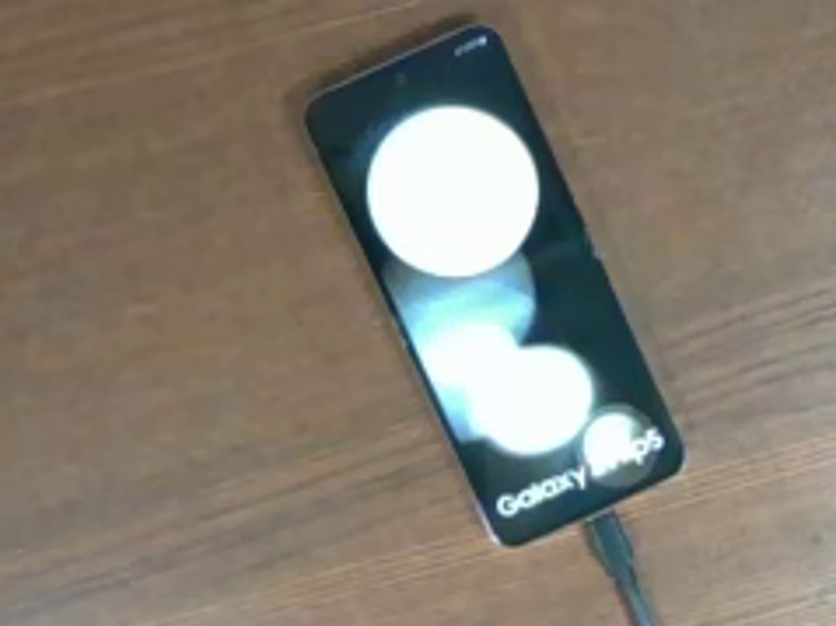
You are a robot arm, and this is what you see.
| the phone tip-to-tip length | 16.5 cm. |
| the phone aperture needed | 7.0 cm. |
